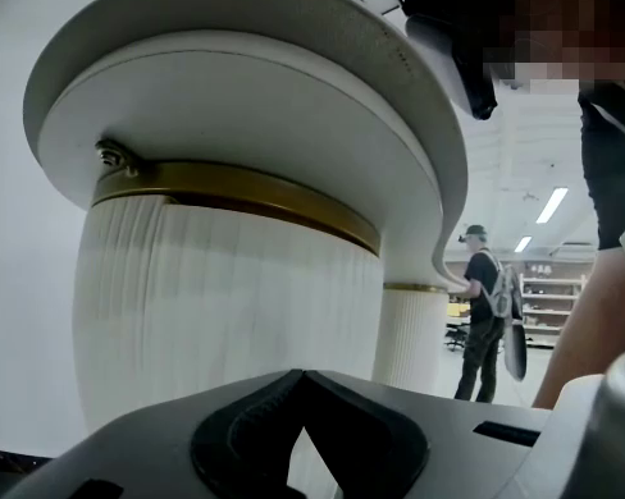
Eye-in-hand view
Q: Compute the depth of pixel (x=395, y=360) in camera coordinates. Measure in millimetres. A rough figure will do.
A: 660
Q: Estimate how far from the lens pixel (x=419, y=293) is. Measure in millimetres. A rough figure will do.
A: 678
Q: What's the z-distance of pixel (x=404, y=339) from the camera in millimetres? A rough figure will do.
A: 665
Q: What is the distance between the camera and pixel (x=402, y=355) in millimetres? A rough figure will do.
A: 653
